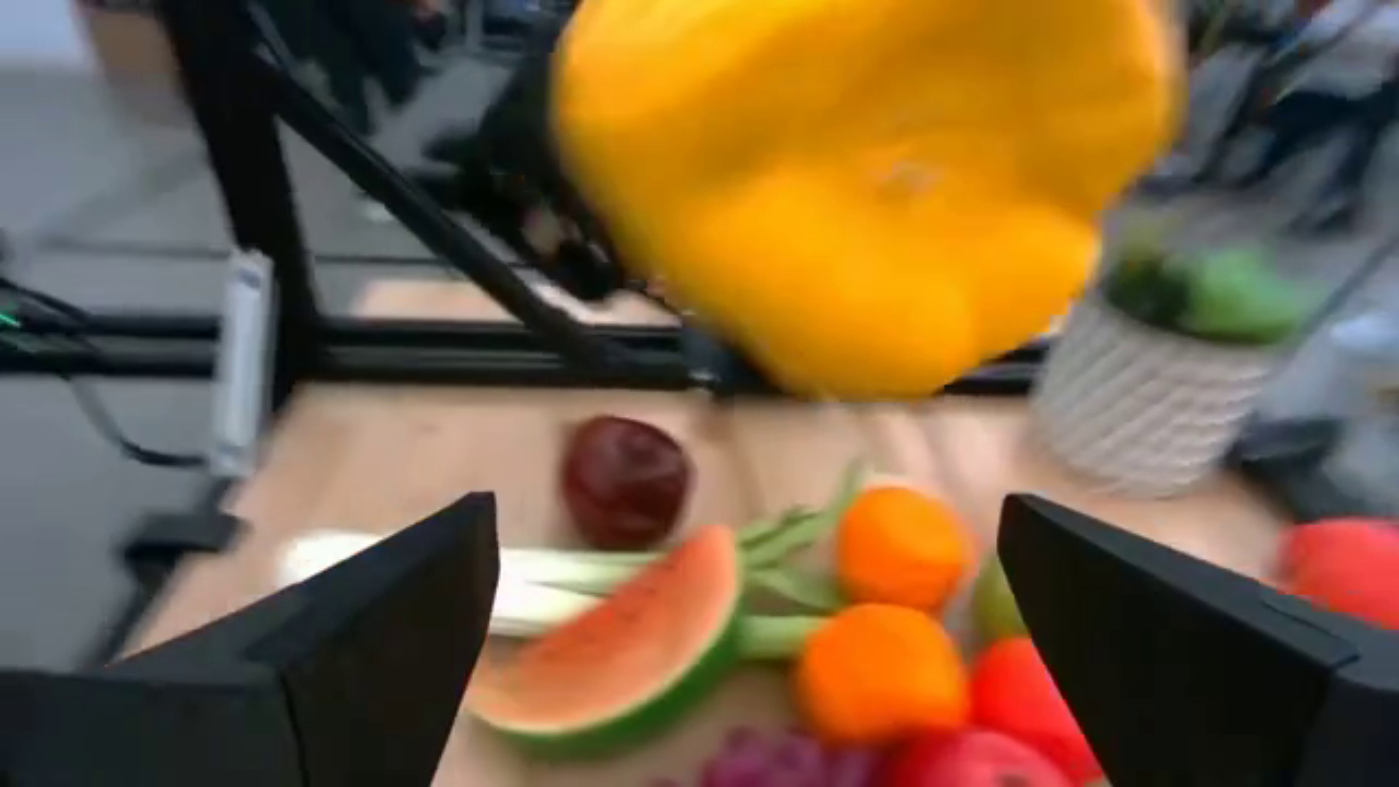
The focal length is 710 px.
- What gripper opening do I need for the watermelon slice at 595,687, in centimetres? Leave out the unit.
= 6.3
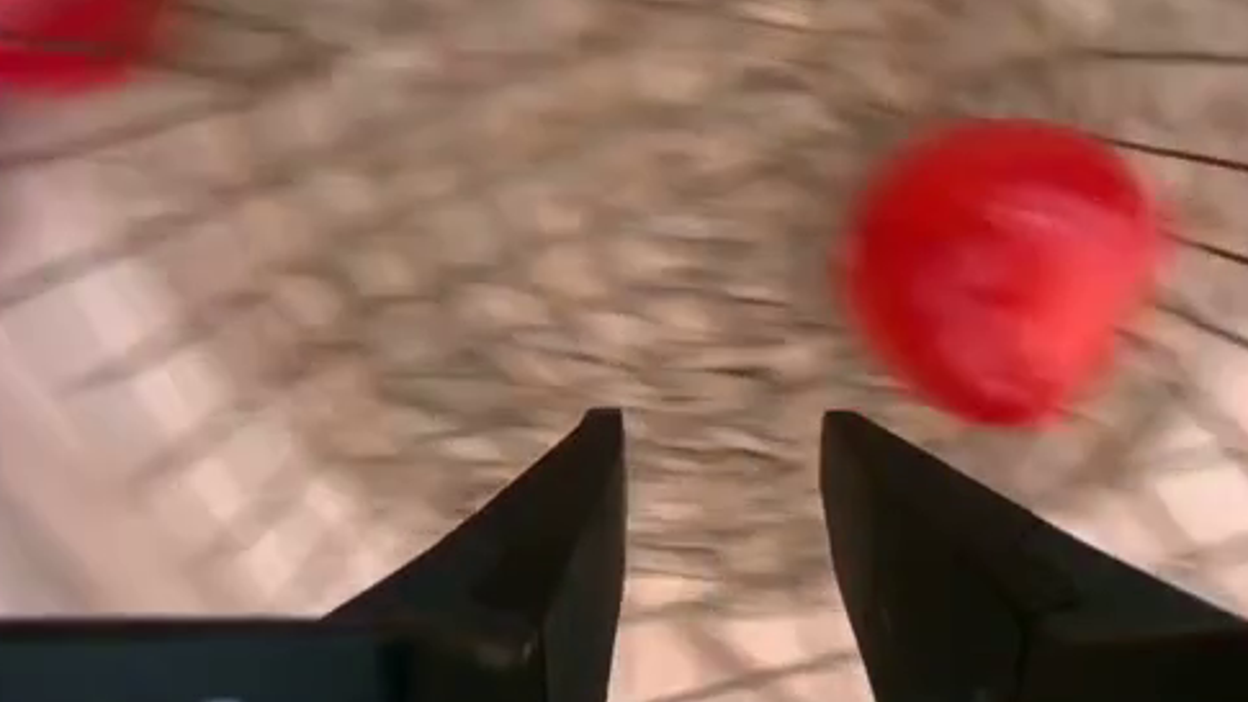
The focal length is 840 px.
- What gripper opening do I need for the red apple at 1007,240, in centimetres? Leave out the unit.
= 7.0
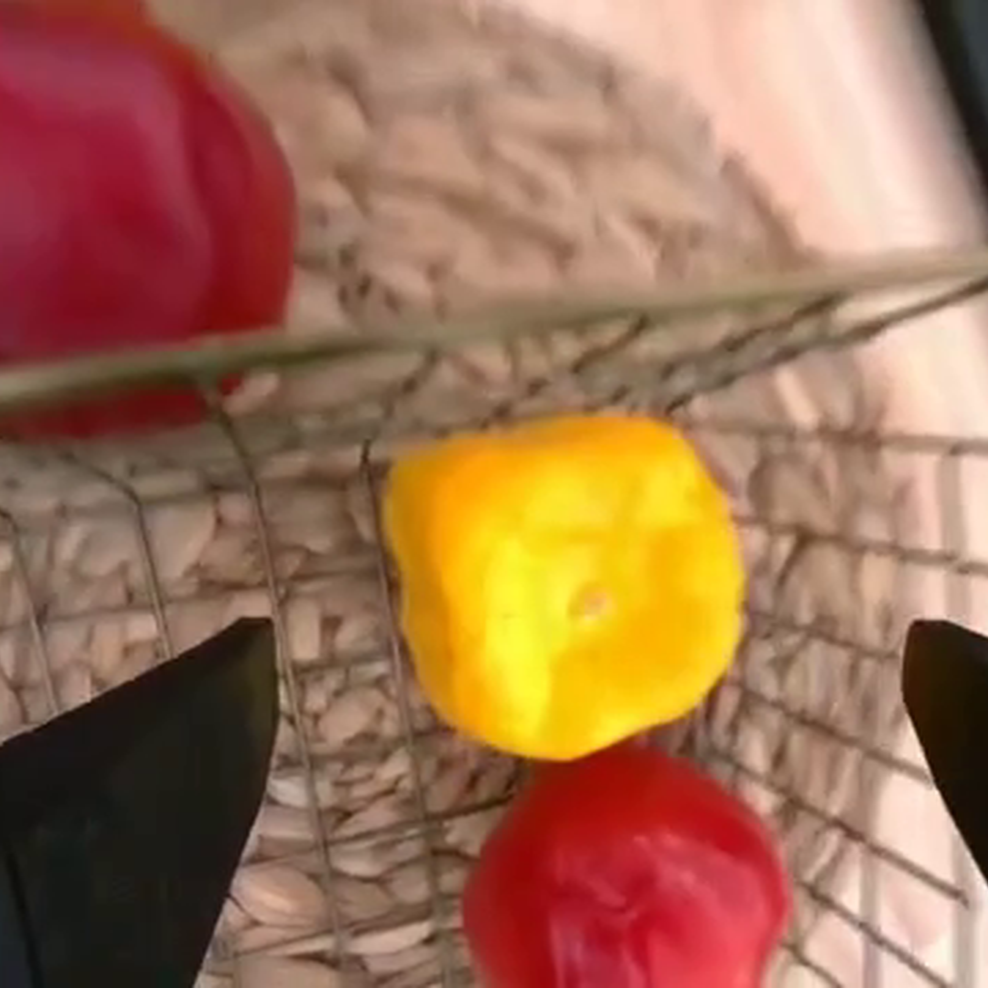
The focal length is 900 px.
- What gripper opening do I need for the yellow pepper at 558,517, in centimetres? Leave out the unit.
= 7.3
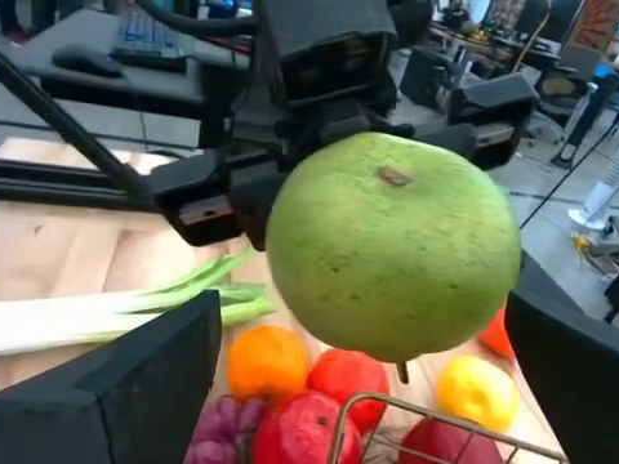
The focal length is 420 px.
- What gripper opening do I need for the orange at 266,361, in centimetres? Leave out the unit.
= 7.2
